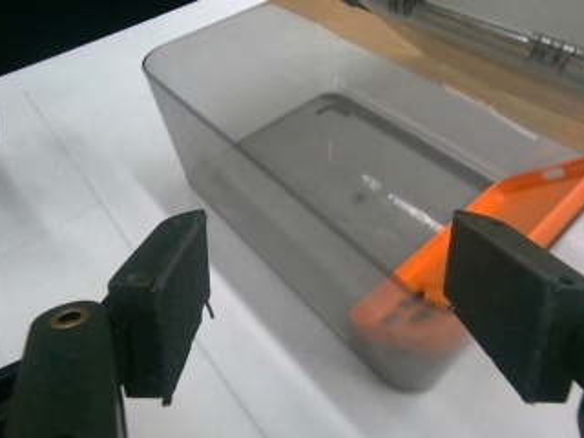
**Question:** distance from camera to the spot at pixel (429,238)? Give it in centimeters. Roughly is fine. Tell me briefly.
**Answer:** 26cm, roughly.

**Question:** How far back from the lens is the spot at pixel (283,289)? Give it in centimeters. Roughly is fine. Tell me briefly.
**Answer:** It's 24cm away.

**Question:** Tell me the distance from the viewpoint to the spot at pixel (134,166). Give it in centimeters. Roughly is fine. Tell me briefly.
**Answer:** About 32cm.

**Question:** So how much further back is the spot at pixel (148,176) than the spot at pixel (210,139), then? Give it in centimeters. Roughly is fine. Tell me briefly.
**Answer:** Looks like 11cm.

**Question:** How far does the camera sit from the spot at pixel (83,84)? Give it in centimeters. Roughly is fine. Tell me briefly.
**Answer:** Looks like 40cm.

